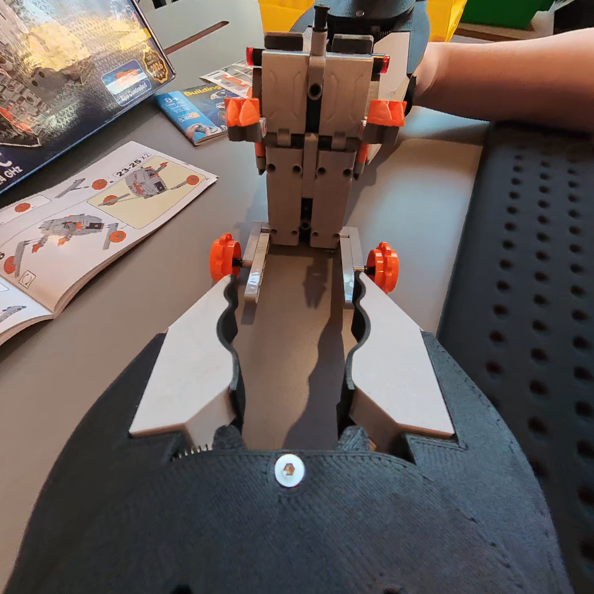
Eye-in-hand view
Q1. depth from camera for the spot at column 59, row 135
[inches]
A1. Looks like 9.3 inches.

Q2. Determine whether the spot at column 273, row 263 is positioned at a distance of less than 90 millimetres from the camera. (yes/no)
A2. no

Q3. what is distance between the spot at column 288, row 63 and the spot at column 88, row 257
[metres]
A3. 0.194 metres or so.

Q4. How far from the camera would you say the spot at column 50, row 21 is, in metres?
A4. Roughly 0.220 metres from the viewpoint.

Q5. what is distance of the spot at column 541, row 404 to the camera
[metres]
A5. 0.137 metres or so.

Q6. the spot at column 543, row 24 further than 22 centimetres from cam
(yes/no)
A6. yes

